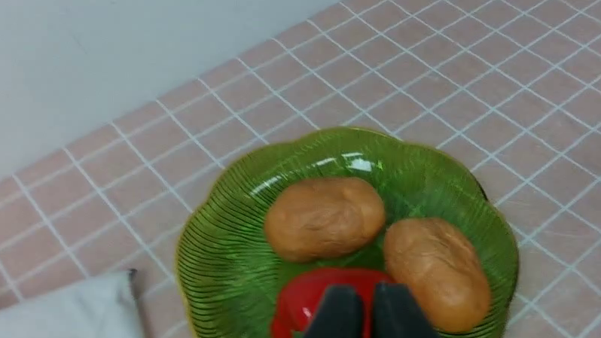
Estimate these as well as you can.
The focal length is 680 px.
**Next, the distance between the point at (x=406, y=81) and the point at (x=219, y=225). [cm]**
25.6

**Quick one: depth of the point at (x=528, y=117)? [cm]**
62.9

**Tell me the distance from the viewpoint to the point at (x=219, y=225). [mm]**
528

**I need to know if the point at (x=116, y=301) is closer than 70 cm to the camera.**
yes

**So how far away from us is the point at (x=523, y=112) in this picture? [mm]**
634

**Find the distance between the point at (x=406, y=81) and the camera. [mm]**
672

